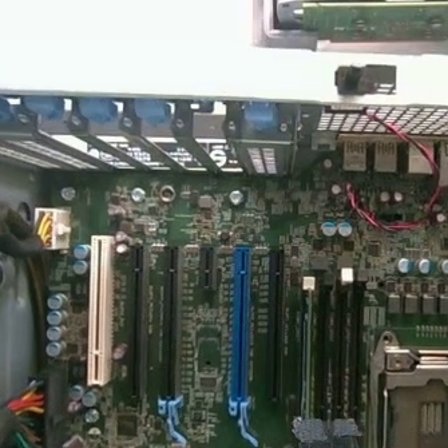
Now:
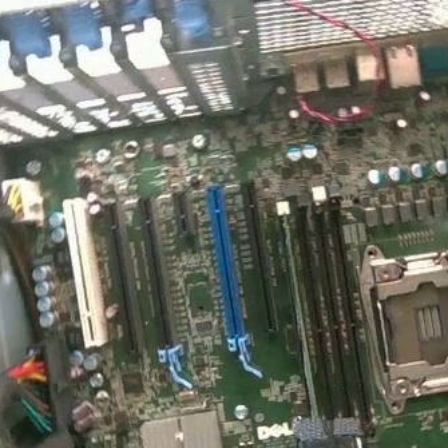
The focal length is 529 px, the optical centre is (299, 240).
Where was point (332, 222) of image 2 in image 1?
[354, 302]
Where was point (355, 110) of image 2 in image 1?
[397, 196]
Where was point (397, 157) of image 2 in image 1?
[430, 248]
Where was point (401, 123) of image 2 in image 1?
[440, 218]
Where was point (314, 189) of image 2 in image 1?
[343, 269]
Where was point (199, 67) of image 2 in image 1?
[256, 149]
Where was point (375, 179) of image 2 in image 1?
[403, 268]
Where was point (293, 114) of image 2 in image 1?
[335, 189]
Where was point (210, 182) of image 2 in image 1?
[240, 240]
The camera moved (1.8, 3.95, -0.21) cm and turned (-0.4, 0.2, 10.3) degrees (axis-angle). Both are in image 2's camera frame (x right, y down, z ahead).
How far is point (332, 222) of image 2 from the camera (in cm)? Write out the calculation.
In image 1: (354, 302)
Lens distortion: small
Without the rotation = (354, 302) rotated by (0.4, -0.2, -10.3) degrees = (362, 288)
Disparity in y = 288 - 222 = 66 px
Pixels from centre = 288 - 240 = 48 px
Depth = (focal length * move down - pixels from centre * move ahead) / disparity = (529 * 3.95 - 48 * (-0.21)) / 66 = (2089.55 - (-10.08)) / 66 = 2099.63 / 66 = 31.8 cm
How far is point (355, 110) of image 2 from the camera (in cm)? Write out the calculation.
In image 1: (397, 196)
Lens distortion: small
Without the rotation = (397, 196) rotated by (0.4, -0.2, -10.3) degrees = (385, 176)
Disparity in y = 176 - 110 = 66 px
Pixels from centre = 176 - 240 = -64 px
Depth = (focal length * move down - pixels from centre * move ahead) / disparity = (529 * 3.95 - (-64) * (-0.21)) / 66 = (2089.55 - 13.44) / 66 = 2076.11 / 66 = 31.5 cm
